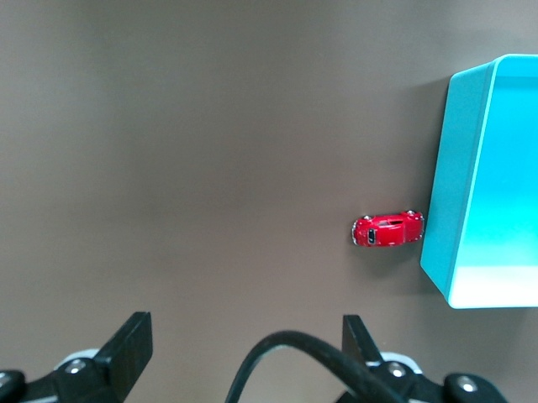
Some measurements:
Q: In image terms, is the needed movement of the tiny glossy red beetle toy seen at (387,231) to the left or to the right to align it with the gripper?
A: left
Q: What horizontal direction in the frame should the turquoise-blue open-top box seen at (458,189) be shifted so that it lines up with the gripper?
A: left
